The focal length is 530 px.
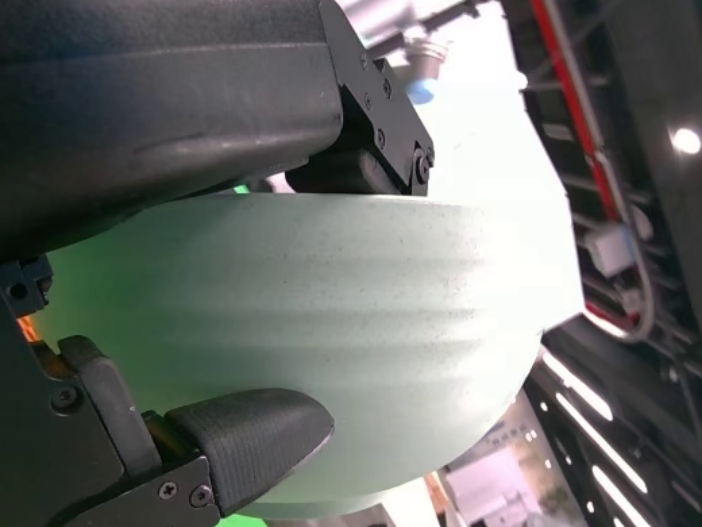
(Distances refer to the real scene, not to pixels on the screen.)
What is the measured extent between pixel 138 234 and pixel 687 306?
17.278 feet

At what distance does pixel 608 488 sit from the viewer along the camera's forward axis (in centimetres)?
533.0

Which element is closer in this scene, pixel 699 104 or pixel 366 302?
pixel 366 302

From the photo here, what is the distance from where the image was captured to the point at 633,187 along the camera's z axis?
425.7 cm

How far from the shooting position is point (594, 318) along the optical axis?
524.9cm

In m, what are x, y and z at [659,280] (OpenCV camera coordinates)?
(2.630, 0.144, 4.446)

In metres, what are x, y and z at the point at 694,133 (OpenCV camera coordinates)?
(2.135, -0.809, 3.271)

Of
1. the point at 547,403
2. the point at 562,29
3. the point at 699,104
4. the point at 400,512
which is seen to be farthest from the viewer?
the point at 547,403

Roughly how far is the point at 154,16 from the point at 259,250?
4.4 cm

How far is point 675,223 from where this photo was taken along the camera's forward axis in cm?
382.0

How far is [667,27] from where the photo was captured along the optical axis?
3082 mm

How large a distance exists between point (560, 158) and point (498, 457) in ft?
10.255

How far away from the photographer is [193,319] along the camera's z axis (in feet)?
0.304

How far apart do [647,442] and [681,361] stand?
1.330 metres

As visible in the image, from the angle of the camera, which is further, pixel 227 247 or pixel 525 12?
pixel 525 12

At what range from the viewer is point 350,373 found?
99 mm

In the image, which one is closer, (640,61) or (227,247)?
(227,247)

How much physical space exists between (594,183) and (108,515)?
513.6cm

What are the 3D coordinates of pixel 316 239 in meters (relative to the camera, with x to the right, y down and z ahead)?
(-0.006, -0.004, 0.092)

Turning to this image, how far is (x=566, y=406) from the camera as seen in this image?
5583 millimetres

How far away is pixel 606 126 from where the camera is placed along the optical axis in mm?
4119

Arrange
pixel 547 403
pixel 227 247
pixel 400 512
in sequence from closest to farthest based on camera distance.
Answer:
pixel 227 247 → pixel 400 512 → pixel 547 403
